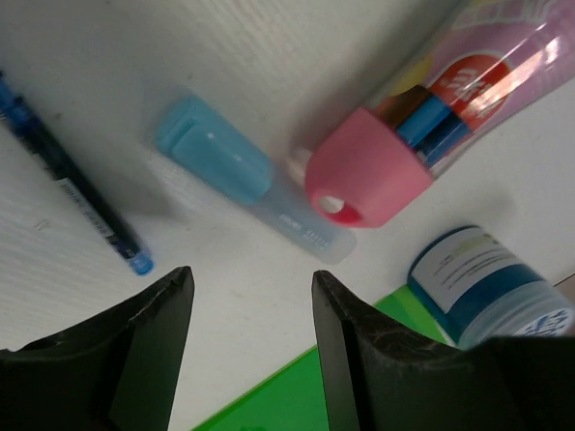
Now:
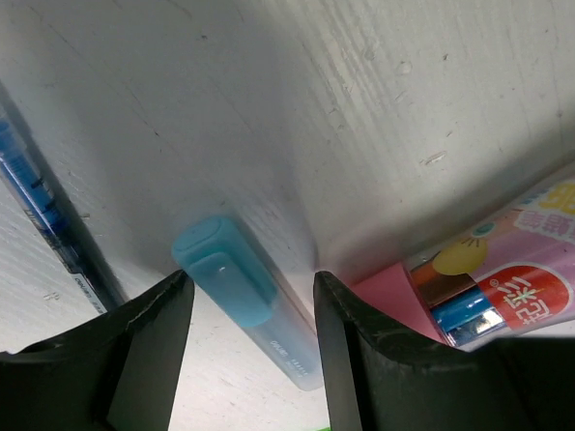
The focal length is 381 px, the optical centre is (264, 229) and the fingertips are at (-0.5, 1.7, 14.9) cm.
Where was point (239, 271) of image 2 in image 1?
[221, 141]
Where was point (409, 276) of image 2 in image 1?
[371, 111]
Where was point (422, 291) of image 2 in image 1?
[386, 118]
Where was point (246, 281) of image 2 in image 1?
[232, 154]
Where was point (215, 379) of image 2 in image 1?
[225, 292]
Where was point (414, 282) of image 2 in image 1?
[377, 115]
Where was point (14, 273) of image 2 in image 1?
out of view
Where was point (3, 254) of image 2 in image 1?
out of view
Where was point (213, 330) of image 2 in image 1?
[212, 233]
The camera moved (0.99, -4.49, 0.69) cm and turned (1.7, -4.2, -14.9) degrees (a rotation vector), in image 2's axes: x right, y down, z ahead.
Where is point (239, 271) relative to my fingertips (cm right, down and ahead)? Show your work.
In image 1: (221, 141)
Lens distortion: small
With the camera's turn undone = (221, 141) rotated by (-1.7, 4.2, 14.9) degrees = (271, 149)
Parallax in y = 149 − 271 = -122 px
Pixels from centre = 149 − 229 = -80 px
Depth = (focal length × move down − pixels from centre × move ahead) / parallax = (381 × (-4.49) − (-80) × 0.69) / (-122) = (-1710.69 − (-55.2)) / (-122) = -1655.49 / (-122) = 13.6 cm
Right of the camera = (x − centre x) × depth / focal length = (239 − 264) × 13.6 / 381 = -0.9 cm
Down from the camera = (y − centre y) × depth / focal length = (271 − 229) × 13.6 / 381 = 1.5 cm
From the fingertips = (right, down, depth) − fingertips = (-0.9, 1.5, 13.6) − (-0.5, 1.7, 14.9) = (-0.4, -0.2, -1.3) cm
Would the fingertips close on that exact spot? maybe
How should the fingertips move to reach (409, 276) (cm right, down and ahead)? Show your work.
In image 1: (371, 111)
Lens distortion: small
With the camera's turn undone = (371, 111) rotated by (-1.7, 4.2, 14.9) degrees = (427, 156)
Parallax in y = 156 − 276 = -120 px
Pixels from centre = 156 − 229 = -73 px
Depth = (focal length × move down − pixels from centre × move ahead) / parallax = (381 × (-4.49) − (-73) × 0.69) / (-120) = (-1710.69 − (-50.37)) / (-120) = -1660.32 / (-120) = 13.8 cm
Right of the camera = (x − centre x) × depth / focal length = (409 − 264) × 13.8 / 381 = 5.3 cm
Down from the camera = (y − centre y) × depth / focal length = (276 − 229) × 13.8 / 381 = 1.7 cm
From the fingertips = (right, down, depth) − fingertips = (5.3, 1.7, 13.8) − (-0.5, 1.7, 14.9) = (5.8, 0.0, -1.1) cm
Would the fingertips close on that exact spot? no
